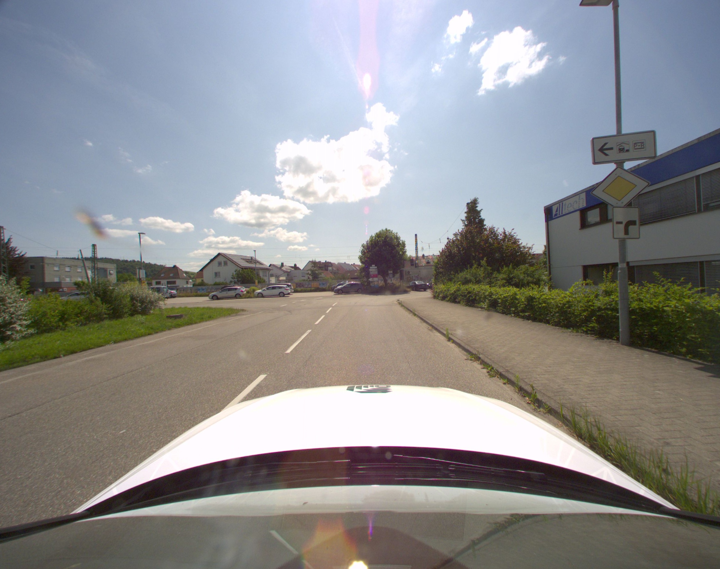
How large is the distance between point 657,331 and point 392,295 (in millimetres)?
26187

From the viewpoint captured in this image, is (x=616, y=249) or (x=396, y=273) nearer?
(x=616, y=249)

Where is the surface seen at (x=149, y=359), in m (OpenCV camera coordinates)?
(-5.25, 1.84, 6.57)

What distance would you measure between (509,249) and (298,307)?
15929 millimetres

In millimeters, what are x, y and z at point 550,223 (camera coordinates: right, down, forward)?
(11406, -3603, 16558)

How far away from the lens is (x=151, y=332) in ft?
35.3

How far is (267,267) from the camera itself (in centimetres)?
7513

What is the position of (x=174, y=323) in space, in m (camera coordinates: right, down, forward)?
(-8.98, 1.88, 12.68)

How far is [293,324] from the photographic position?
35.8ft

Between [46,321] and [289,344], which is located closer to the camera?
[289,344]

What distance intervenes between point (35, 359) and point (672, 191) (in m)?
21.2

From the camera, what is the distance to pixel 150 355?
7003 mm

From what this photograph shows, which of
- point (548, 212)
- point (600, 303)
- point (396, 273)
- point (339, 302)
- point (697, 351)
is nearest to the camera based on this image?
point (697, 351)

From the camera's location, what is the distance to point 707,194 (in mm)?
8978

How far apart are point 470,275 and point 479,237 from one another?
5993mm

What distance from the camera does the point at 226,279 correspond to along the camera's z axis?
67149mm

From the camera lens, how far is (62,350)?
25.9ft

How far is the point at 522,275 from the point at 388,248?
22642 mm

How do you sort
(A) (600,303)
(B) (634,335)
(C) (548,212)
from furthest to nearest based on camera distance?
(C) (548,212) → (A) (600,303) → (B) (634,335)

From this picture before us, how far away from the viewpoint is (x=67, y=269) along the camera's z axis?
233 feet

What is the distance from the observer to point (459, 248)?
19.1 m

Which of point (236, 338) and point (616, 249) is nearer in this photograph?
point (236, 338)

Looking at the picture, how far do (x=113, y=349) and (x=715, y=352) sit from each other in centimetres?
1335
